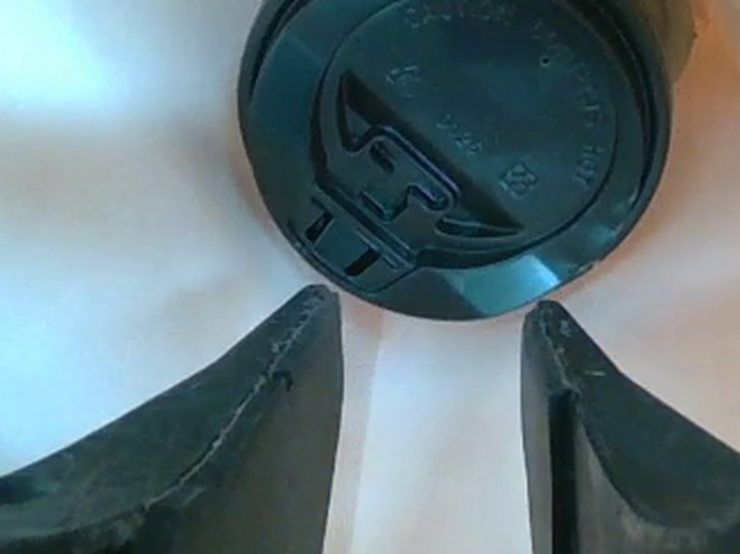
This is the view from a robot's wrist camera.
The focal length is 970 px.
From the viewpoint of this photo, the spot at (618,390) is 101 millimetres away.
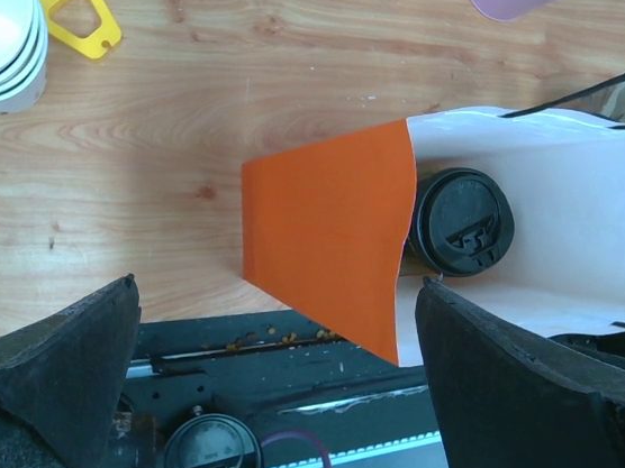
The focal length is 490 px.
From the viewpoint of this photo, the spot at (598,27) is 626 millimetres away.
